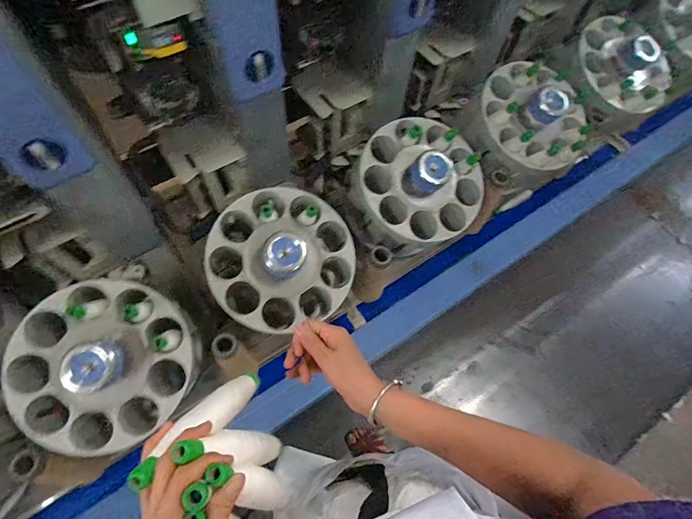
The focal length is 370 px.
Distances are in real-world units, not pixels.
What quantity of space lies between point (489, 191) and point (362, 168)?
33.4 cm

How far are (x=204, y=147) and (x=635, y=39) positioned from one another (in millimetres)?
910

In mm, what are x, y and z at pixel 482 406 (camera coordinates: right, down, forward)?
(451, 489, 1222)

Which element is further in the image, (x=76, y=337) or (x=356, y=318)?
(x=356, y=318)

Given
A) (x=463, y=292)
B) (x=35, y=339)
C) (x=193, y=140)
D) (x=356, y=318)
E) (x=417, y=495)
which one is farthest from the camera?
(x=463, y=292)

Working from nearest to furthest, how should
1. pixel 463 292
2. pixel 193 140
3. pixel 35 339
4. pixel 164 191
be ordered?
pixel 35 339, pixel 193 140, pixel 164 191, pixel 463 292

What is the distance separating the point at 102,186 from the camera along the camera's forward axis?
68.5cm

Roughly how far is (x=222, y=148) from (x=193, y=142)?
55 mm

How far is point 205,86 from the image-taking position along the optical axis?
0.58m

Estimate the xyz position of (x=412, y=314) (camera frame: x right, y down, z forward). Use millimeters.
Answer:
(228, 192, 1274)

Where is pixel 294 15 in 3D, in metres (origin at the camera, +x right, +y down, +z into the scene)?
(-0.087, -0.410, 0.634)

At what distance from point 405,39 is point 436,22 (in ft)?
0.77

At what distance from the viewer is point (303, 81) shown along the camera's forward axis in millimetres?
743

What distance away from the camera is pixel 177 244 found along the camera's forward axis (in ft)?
2.60

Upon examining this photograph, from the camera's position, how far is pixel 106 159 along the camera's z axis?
0.68 metres

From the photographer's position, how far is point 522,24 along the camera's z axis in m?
0.98

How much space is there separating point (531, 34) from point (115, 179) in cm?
102.9

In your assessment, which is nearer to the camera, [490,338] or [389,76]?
[389,76]

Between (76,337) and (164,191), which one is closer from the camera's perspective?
(76,337)

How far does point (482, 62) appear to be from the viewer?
87.7cm

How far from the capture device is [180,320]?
55.6cm

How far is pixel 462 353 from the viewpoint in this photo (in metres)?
1.30

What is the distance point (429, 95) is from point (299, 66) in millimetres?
383
